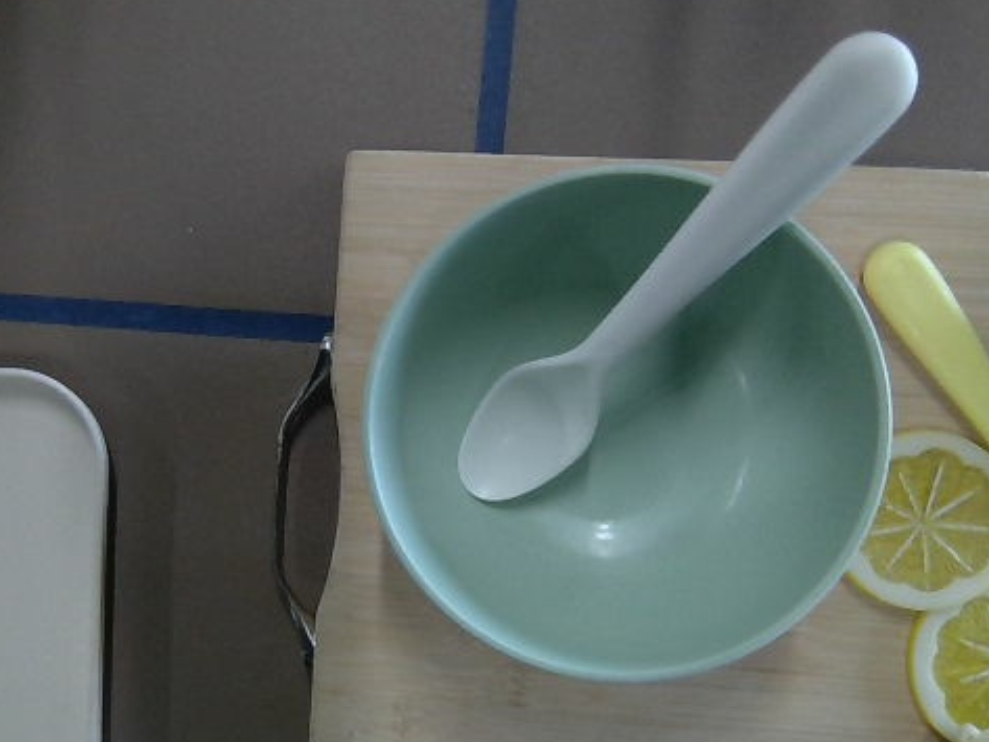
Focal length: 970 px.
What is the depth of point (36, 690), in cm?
36.3
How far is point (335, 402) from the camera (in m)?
0.34
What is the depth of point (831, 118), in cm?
22.3
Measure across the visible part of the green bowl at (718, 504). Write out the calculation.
Physical size ≈ 13.5 cm
Edges: (397, 304), (855, 548)
Apparent size = √((855 - 397)² + (548 - 304)²) = 519 px
